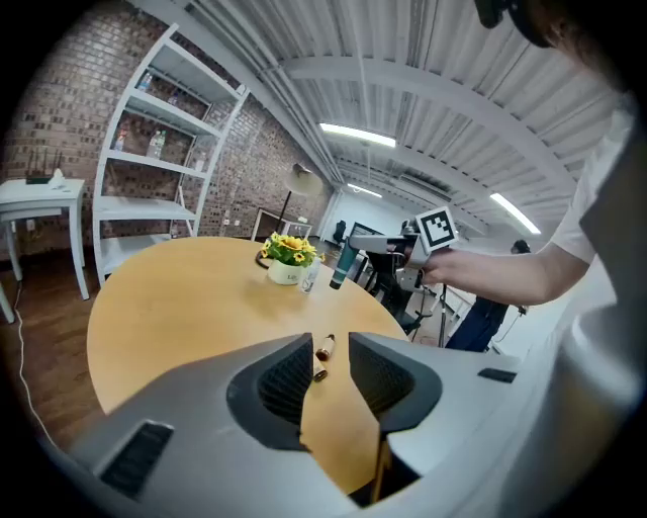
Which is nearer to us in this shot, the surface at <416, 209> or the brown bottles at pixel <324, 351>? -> The brown bottles at pixel <324, 351>
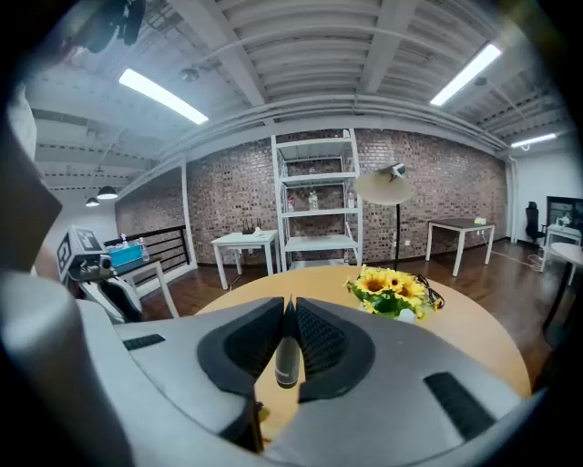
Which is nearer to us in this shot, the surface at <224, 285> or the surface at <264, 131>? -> The surface at <224, 285>
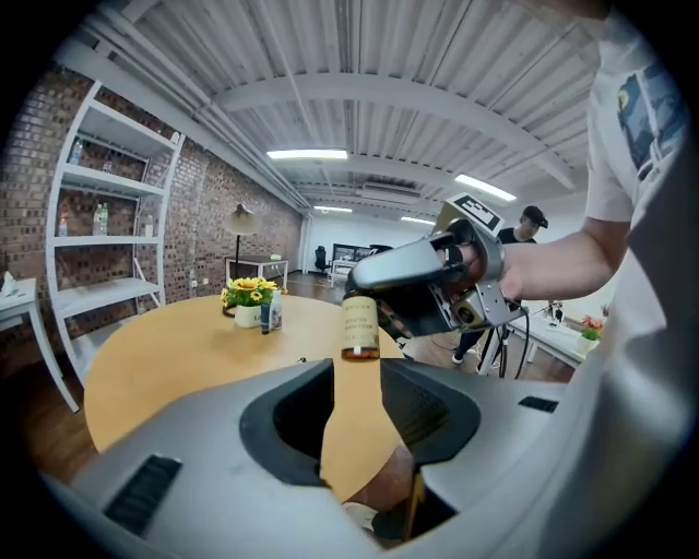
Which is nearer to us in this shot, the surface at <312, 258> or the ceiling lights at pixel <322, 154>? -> The ceiling lights at pixel <322, 154>
